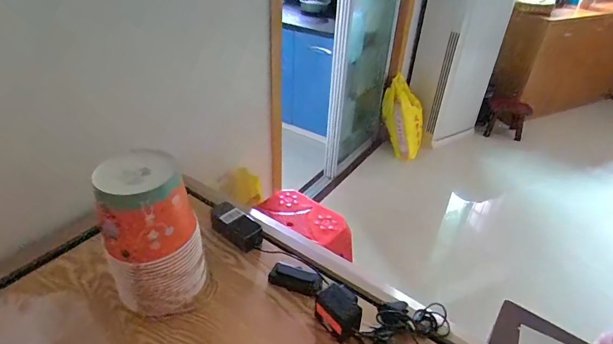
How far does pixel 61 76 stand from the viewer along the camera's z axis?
1091 mm

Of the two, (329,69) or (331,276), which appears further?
(329,69)

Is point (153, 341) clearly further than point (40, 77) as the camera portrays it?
No

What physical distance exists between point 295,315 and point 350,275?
0.144m

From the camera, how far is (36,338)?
1.910 feet

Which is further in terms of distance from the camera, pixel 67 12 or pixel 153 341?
pixel 67 12

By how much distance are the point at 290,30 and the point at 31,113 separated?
4.549 feet

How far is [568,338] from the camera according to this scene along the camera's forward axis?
1.059m

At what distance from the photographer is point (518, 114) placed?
2.550 m

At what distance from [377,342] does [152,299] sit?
39.4cm

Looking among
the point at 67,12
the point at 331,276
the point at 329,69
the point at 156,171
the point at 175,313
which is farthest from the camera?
the point at 329,69

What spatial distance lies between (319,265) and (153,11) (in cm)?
89.2

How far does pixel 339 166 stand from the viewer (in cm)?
229.9

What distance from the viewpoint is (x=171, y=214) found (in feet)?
2.035

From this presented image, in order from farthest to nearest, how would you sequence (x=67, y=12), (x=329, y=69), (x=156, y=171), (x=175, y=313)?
1. (x=329, y=69)
2. (x=67, y=12)
3. (x=175, y=313)
4. (x=156, y=171)

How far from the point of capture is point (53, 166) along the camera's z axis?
1164mm

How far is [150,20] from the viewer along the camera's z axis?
3.800 ft

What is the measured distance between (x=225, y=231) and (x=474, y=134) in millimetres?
2242

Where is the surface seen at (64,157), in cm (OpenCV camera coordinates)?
(-73.0, -4.3, 116.7)

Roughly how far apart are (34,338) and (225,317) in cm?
28.7

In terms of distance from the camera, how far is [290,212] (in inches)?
46.55

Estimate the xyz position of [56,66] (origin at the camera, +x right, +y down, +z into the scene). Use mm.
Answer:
(-695, -293, 1077)

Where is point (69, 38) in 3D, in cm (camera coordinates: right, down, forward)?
(-65.3, -36.7, 106.6)
